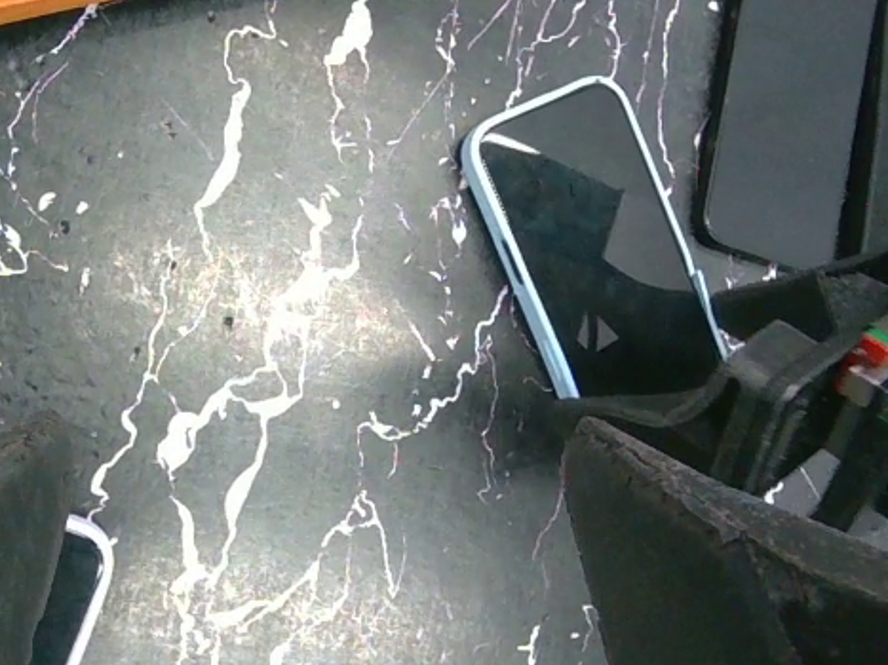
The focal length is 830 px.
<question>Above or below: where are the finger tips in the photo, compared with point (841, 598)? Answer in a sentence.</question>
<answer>The finger tips appear above point (841, 598) in the photo.</answer>
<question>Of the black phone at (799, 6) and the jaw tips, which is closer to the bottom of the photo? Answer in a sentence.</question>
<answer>The jaw tips are closer to the bottom edge than the black phone at (799, 6).</answer>
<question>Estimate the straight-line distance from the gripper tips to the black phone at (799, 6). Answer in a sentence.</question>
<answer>The distance separating the black phone at (799, 6) from the fingertips is 34.2 cm.</answer>
